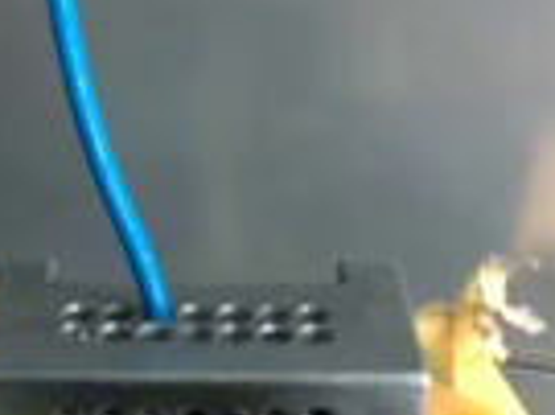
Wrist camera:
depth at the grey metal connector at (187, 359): 0.11 metres
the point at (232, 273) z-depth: 0.23 metres
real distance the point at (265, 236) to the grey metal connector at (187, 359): 0.12 metres
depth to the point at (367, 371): 0.11 metres
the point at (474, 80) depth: 0.21 metres
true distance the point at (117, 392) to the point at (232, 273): 0.12 metres
